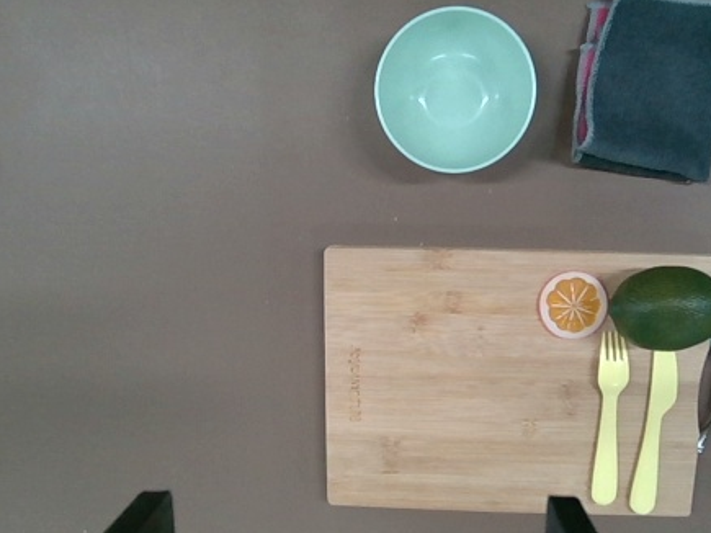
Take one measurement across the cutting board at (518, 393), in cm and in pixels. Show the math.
Real size: about 24.3 cm
Edge pixels: (516, 512), (521, 250)
Apparent size = sqrt((521 - 516)^2 + (512 - 250)^2) = 262 px
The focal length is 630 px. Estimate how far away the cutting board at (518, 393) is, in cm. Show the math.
Distance from the camera = focal length * real size / apparent size = 630 * 24.3 / 262 = 58.4 cm
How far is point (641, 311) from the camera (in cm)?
48.4
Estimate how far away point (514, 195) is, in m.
0.54
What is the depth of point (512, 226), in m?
0.54
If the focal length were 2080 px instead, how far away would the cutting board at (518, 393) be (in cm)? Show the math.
Distance from the camera = focal length * real size / apparent size = 2080 * 24.3 / 262 = 192.9 cm
